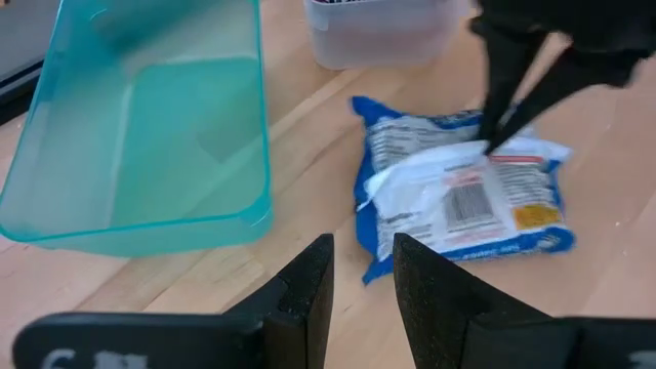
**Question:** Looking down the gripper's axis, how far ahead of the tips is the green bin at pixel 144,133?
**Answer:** Roughly 15 centimeters.

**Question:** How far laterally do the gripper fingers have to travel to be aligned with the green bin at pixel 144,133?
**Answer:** Left 15 centimeters.

